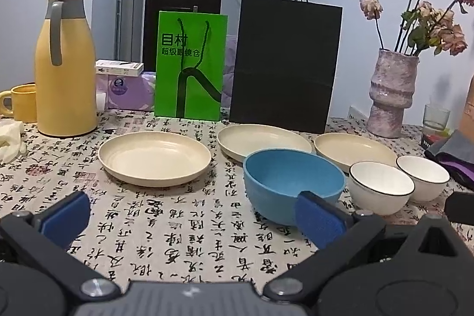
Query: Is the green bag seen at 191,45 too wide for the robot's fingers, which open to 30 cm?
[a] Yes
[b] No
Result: b
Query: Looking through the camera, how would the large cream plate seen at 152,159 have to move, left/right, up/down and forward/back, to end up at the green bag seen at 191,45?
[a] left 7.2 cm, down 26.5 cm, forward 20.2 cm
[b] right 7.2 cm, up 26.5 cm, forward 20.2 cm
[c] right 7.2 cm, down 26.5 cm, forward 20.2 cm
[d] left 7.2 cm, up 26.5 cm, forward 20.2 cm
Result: b
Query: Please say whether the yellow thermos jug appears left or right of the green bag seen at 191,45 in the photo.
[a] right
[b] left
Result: b
